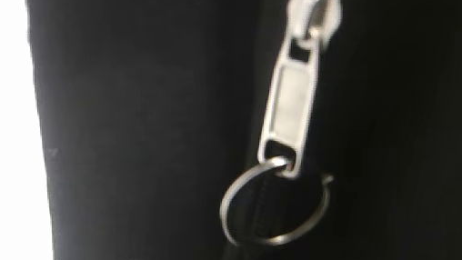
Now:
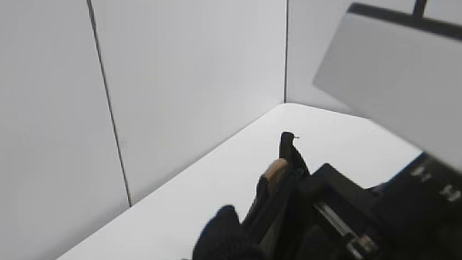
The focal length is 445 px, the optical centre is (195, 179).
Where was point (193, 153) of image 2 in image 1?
out of view
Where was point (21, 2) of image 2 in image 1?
out of view
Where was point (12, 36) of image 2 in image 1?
out of view
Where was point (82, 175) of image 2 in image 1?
out of view
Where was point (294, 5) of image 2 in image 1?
out of view
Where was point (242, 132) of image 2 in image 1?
out of view
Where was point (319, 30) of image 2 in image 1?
out of view
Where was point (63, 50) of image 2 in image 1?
out of view
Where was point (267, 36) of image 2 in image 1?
out of view
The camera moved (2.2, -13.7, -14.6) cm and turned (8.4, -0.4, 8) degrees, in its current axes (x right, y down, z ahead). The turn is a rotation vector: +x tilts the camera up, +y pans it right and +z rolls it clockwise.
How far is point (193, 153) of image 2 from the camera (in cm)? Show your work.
Match in image 1: out of view, so can't triangulate
Depth by eye ≈ 71.8 cm
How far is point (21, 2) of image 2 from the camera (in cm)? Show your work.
Match in image 1: out of view, so can't triangulate
Depth by eye ≈ 43.4 cm
